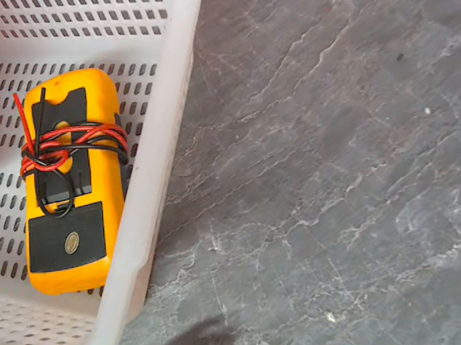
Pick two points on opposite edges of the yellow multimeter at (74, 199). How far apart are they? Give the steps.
Actual size ≈ 13.7 cm
Edge pixels: (74, 71), (74, 291)
Apparent size = 291 − 71 = 220 px
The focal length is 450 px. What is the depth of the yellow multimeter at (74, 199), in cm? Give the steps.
Distance from the camera = focal length × actual size / apparent size = 450 × 13.7 / 220 = 28.0 cm
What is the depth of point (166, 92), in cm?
21.8
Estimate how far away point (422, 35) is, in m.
0.302
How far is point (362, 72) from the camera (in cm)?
30.7
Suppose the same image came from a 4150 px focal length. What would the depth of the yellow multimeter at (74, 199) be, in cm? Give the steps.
Distance from the camera = focal length × actual size / apparent size = 4150 × 13.7 / 220 = 258.4 cm
